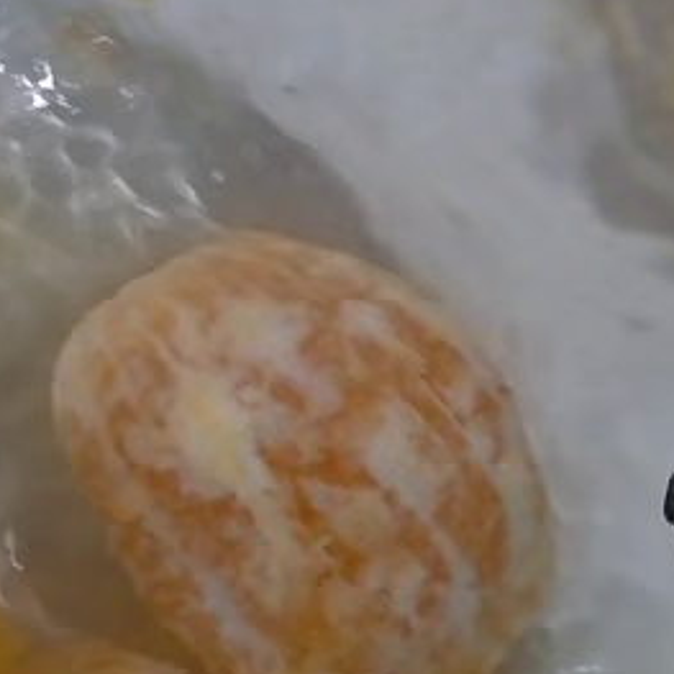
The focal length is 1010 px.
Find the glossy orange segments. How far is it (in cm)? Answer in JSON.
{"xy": [301, 480], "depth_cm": 9.7}
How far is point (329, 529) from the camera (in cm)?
9.7
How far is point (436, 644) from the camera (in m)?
0.101
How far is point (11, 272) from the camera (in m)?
0.115
